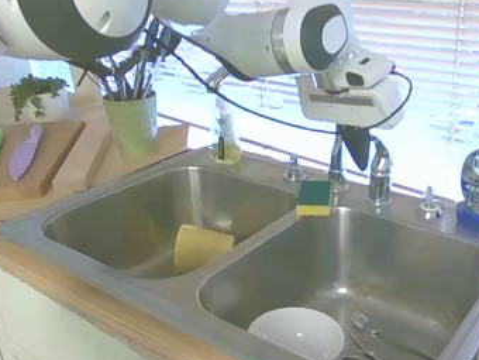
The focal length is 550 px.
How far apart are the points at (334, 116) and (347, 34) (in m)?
0.17
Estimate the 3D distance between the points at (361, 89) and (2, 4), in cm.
53.3
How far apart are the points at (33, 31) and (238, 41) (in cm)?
40.2
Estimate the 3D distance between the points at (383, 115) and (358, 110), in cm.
5.2
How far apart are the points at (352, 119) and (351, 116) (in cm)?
0.5
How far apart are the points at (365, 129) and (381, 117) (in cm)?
7.1
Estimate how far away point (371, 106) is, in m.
0.86
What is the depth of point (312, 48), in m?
0.74
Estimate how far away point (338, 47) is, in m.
0.77
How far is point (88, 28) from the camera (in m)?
0.40
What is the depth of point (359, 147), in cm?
94.5
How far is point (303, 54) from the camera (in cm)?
73.9
